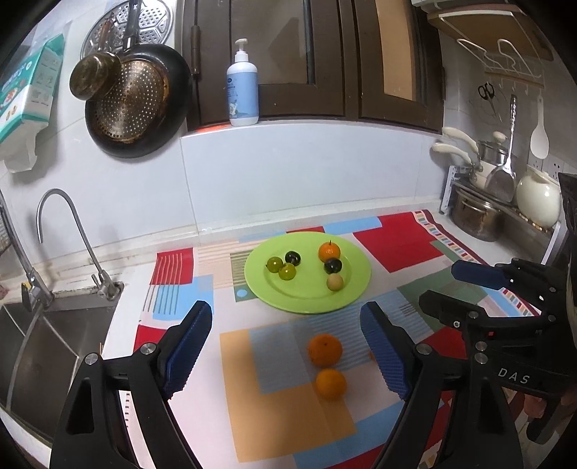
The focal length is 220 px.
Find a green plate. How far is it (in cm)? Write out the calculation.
Location: (305, 293)
Endpoints: (244, 272), (370, 272)
Size in the image = 370 − 244 = 126 px
Real size ≈ 21.6 cm
Distance = focal length × real size ÷ size in the image = 220 × 21.6 ÷ 126 = 37.7 cm
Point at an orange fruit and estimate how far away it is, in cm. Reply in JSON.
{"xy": [325, 349], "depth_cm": 22.9}
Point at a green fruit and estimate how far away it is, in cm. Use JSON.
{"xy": [275, 262], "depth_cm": 38.0}
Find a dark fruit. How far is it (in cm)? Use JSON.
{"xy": [293, 258], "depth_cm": 39.3}
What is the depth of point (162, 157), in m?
0.35
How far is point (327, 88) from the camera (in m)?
0.42
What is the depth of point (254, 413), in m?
0.19
